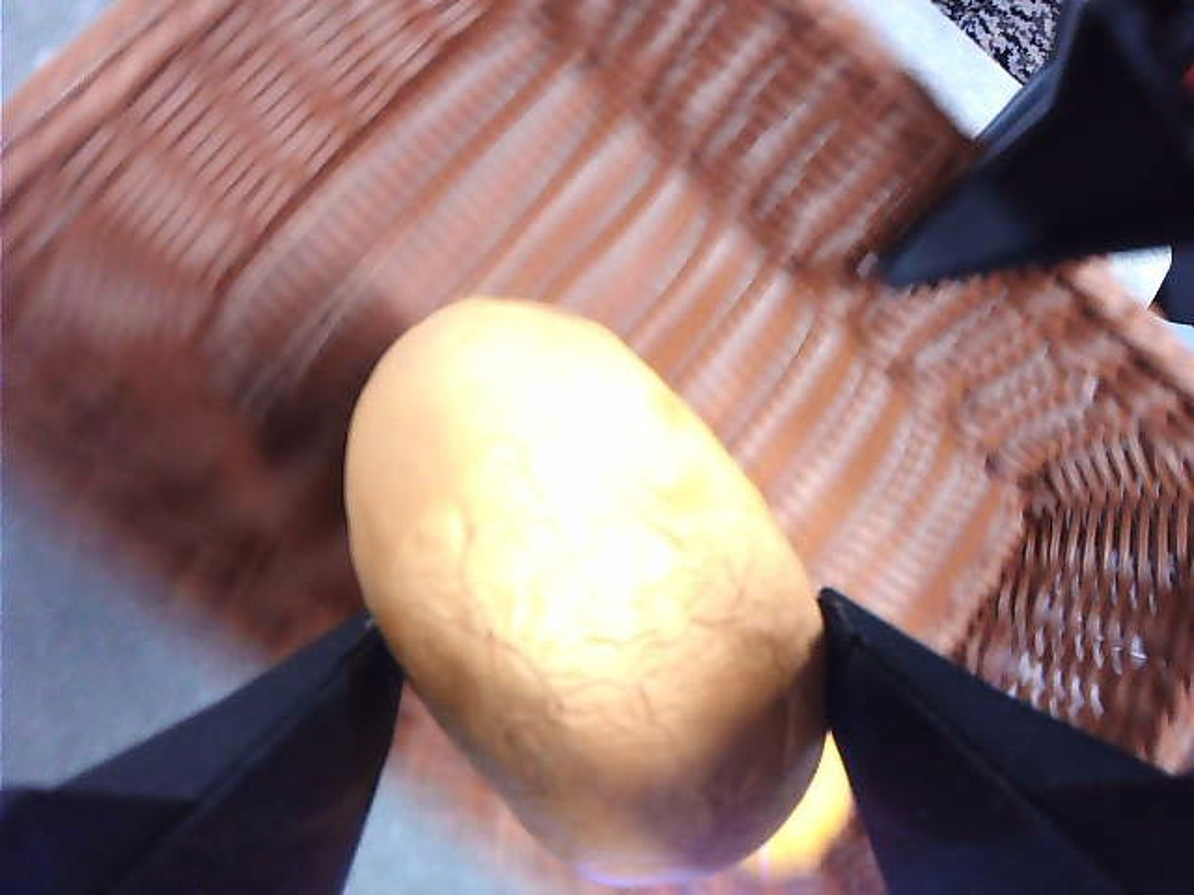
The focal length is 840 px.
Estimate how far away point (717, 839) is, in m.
0.106
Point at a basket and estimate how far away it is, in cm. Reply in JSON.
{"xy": [566, 150], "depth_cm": 25.2}
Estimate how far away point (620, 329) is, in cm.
24.7
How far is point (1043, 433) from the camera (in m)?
0.251
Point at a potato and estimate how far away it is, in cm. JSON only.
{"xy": [590, 601], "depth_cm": 9.7}
